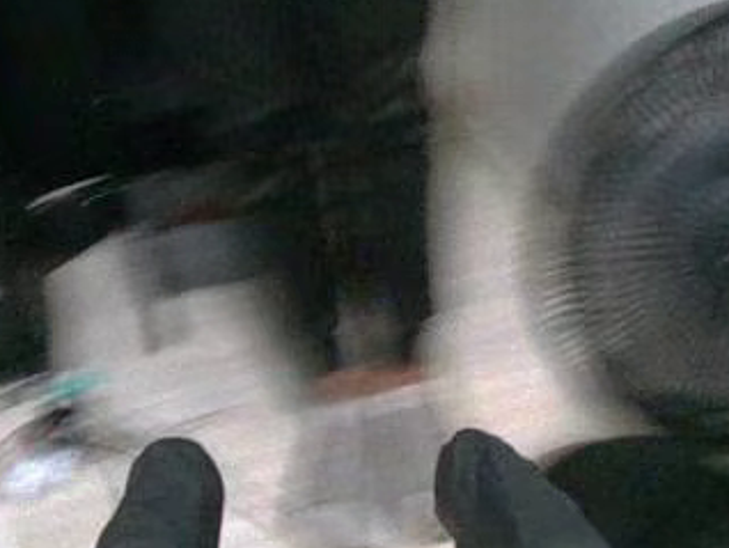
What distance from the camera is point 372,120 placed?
998 millimetres

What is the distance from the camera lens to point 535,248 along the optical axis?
721 mm

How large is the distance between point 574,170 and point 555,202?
0.086ft

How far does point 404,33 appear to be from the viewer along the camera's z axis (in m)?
0.96

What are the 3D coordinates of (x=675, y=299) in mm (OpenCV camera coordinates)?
(238, 21, 752)

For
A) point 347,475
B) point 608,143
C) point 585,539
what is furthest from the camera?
point 347,475

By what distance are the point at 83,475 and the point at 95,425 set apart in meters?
0.09

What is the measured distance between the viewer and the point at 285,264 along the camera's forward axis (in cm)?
106.5

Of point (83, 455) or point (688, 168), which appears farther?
point (83, 455)

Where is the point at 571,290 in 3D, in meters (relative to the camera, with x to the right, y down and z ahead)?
(0.156, 0.014, 0.735)

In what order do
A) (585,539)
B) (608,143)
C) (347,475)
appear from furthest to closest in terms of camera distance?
(347,475) → (608,143) → (585,539)

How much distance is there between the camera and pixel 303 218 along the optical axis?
1.05m

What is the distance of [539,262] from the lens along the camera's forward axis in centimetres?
72.3

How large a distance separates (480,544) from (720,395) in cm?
74.4

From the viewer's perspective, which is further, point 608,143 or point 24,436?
point 24,436

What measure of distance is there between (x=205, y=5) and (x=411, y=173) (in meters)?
0.29

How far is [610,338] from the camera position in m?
0.76

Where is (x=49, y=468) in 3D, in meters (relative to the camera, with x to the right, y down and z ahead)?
(-0.419, 0.260, 1.194)

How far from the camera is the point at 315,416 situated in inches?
45.48

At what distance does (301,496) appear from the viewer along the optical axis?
3.635 ft

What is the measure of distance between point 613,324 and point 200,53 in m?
0.47

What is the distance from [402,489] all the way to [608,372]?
414 millimetres
